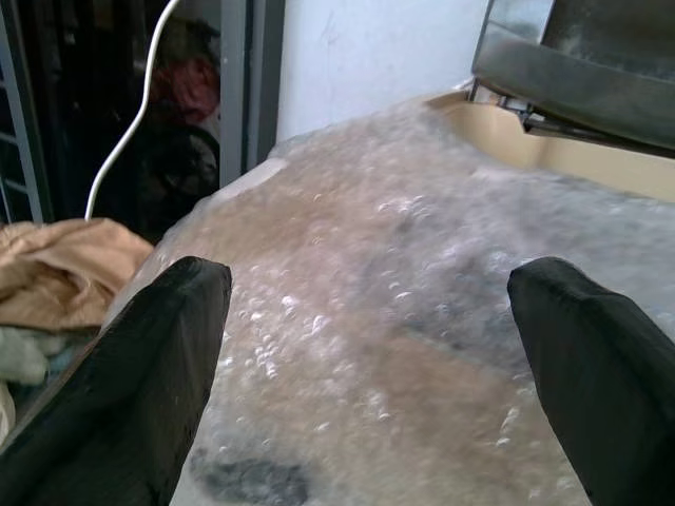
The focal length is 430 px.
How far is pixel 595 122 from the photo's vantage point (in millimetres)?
375

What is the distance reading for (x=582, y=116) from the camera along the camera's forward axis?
0.376 m

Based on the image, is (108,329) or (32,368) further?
(32,368)

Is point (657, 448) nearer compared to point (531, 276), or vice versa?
point (657, 448)

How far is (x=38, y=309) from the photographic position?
0.381 metres

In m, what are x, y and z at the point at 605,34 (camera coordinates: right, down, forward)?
(0.226, -0.176, 0.362)

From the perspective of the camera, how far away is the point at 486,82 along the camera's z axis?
0.403 metres

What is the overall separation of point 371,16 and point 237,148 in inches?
11.38

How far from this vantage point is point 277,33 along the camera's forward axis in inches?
25.71

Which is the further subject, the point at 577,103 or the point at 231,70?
the point at 231,70

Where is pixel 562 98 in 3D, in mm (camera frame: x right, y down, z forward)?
(198, -127, 377)

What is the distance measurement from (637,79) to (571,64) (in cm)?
5.1

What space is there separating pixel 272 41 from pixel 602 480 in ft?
2.284

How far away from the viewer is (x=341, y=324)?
151 mm

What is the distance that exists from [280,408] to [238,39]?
0.620 meters

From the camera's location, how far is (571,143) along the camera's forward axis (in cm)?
37.7

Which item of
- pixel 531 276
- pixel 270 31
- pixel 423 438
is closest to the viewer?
pixel 531 276

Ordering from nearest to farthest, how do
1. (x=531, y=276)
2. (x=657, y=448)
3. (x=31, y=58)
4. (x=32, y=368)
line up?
(x=657, y=448)
(x=531, y=276)
(x=32, y=368)
(x=31, y=58)

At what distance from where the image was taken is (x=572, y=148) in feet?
1.235

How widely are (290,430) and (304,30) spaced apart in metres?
0.616

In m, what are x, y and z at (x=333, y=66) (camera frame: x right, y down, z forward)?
(-0.006, -0.259, 0.631)

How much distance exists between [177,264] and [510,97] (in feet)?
1.274

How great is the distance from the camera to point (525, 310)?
9.8 cm
